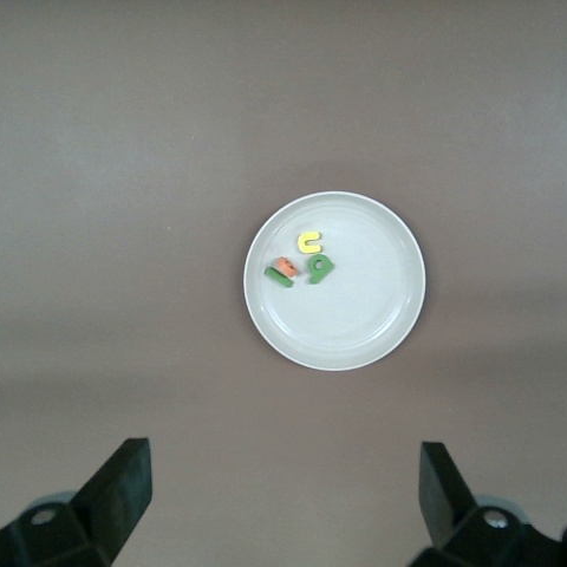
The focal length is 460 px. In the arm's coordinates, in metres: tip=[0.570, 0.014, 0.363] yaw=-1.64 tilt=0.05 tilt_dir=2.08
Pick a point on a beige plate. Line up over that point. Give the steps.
Beige plate: at (353, 325)
Where the gripper would land: (319, 293)
Error right in the image ≈ 0.039 m
Error up in the image ≈ -0.037 m
Image right, in the arm's axes = (cos(yaw), sin(yaw)) = (cos(-1.64), sin(-1.64)) = (-0.069, -0.998)
Image up, in the arm's axes = (-sin(yaw), cos(yaw)) = (0.998, -0.069)
Move = error right · image right + error up · image up = 0.039 · (-0.069, -0.998) + (-0.037) · (0.998, -0.069) = (-0.040, -0.036) m
New position = tip + move = (0.570, 0.014) + (-0.040, -0.036) = (0.530, -0.022) m
Length of the move = √((-0.040)² + (-0.036)²) = 0.054 m
Lined up already (within 0.02 m)? 0.054 ≥ 0.02, so no
